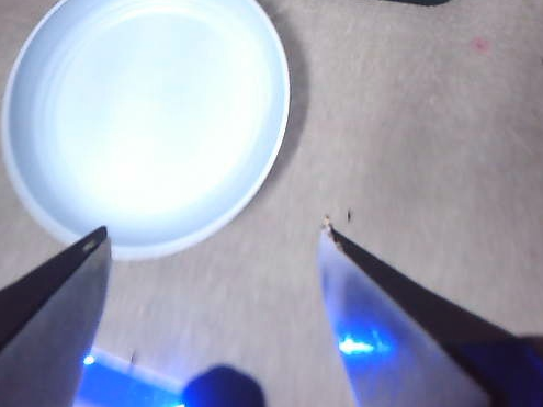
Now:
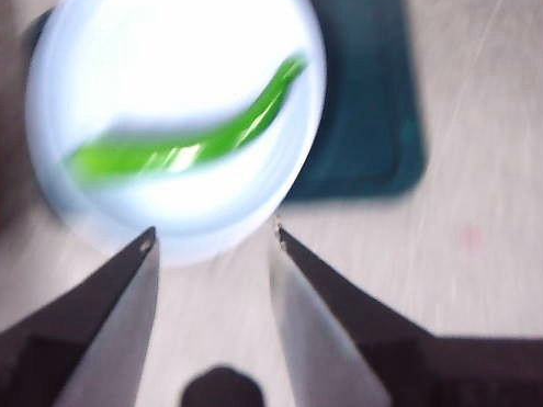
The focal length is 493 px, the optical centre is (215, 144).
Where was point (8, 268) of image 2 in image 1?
out of view
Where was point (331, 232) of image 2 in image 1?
[366, 17]
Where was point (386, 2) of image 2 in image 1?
out of view
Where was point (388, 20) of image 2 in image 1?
out of view
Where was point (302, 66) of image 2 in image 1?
out of view
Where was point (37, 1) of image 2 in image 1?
out of view
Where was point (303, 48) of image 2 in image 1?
out of view
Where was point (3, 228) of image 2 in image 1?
out of view
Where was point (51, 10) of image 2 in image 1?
out of view
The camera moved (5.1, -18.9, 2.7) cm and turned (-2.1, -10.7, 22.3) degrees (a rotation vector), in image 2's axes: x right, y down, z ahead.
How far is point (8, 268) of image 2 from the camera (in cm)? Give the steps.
Match in image 1: out of view, so can't triangulate
Estimated depth ≈ 38.7 cm
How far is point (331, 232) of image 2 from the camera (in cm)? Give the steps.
Match in image 1: (366, 17)
Lens distortion: small
With the camera's turn undone = (366, 17) rotated by (2.1, 10.7, -22.3) degrees = (404, -82)
Parallax in y = -82 − 232 = -314 px
Pixels from centre = -82 − 144 = -226 px
Depth = (focal length × move down − pixels from centre × move ahead) / parallax = (493 × (-18.9) − (-226) × 2.7) / (-314) = (-9317.7 − (-610.2)) / (-314) = -8707.5 / (-314) = 27.7 cm
